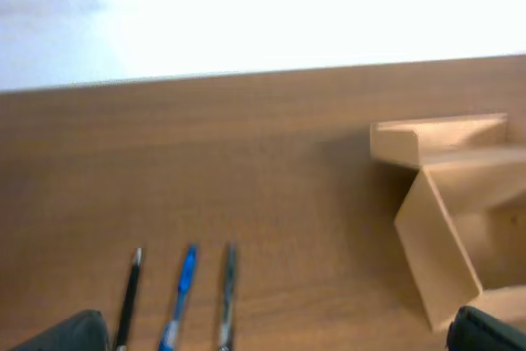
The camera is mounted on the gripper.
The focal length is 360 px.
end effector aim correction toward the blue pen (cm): 11.0 to the left, then 20.5 down
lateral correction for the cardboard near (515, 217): right
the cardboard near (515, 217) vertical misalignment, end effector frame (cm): 13.9 down
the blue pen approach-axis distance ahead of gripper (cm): 17.5
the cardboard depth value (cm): 43.7
